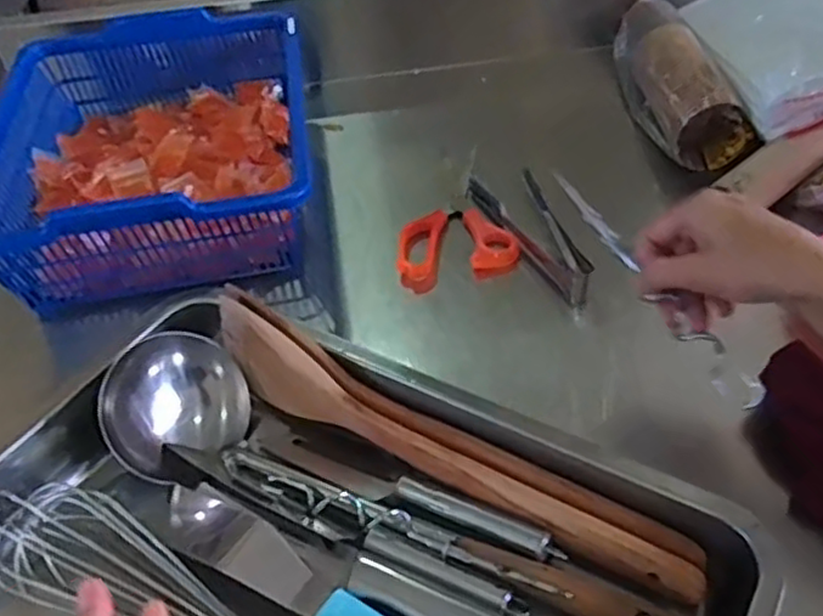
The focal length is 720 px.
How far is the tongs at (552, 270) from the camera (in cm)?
62.0
